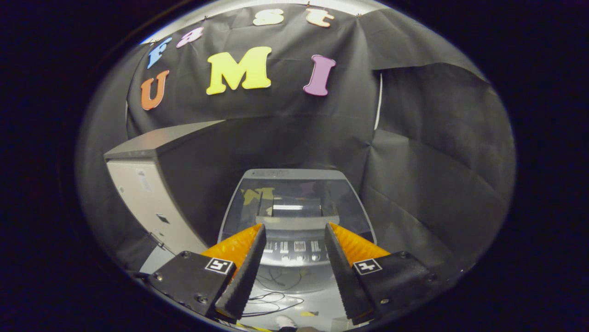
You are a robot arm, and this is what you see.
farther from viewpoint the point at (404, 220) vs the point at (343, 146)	The point at (343, 146)
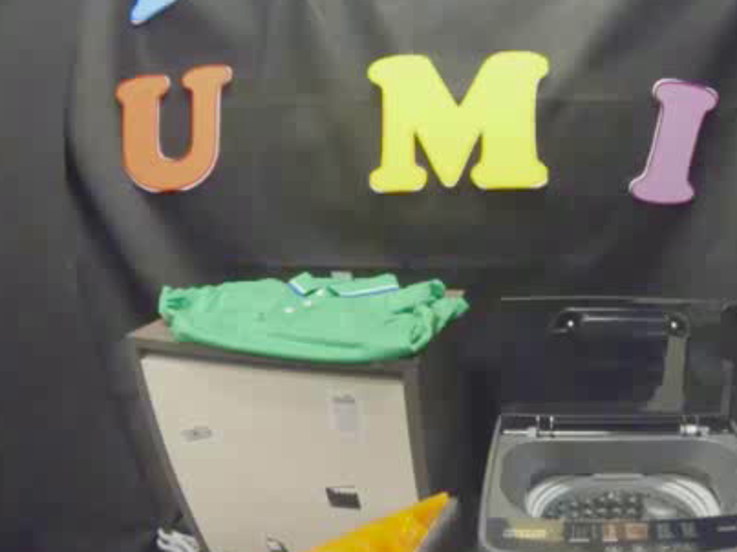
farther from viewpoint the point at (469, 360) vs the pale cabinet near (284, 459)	The point at (469, 360)
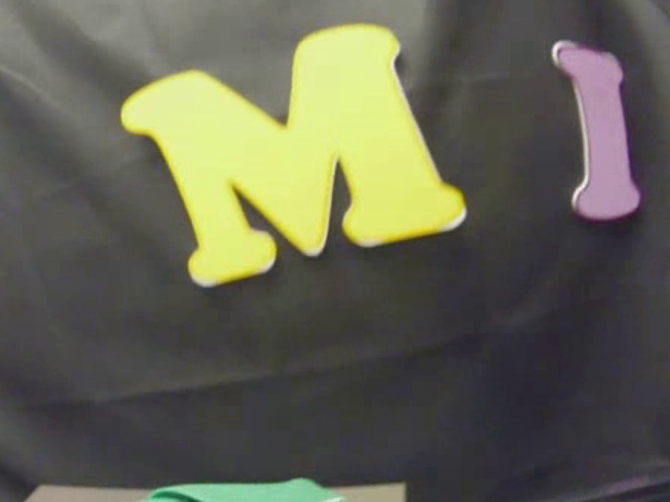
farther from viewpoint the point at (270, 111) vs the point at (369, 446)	The point at (369, 446)
